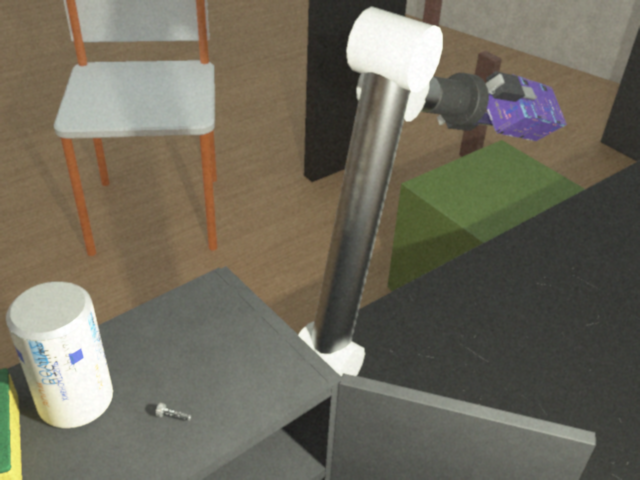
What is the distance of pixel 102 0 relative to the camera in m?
2.107

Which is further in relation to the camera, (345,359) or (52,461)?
(345,359)

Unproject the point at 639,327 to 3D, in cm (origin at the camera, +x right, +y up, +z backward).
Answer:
(52.6, -14.4, -116.2)

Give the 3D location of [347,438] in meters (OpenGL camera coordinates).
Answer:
(0.028, -0.205, -0.727)

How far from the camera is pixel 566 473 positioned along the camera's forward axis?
669mm

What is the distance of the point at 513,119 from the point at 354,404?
61.9cm

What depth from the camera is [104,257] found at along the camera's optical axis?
222.0 cm

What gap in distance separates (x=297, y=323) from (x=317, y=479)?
1.271 metres

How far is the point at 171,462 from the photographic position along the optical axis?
60.3cm

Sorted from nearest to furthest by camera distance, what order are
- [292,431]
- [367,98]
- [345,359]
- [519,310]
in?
[367,98] → [292,431] → [345,359] → [519,310]

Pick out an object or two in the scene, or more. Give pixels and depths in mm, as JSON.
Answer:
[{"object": "box", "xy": [527, 113], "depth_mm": 1103}]

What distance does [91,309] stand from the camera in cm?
57.8

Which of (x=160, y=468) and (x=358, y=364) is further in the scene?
(x=358, y=364)

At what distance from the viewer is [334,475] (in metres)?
0.776

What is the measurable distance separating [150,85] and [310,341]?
4.767ft

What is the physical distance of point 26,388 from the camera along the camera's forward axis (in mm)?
657

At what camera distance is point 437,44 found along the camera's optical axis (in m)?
0.728

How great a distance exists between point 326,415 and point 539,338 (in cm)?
55.0
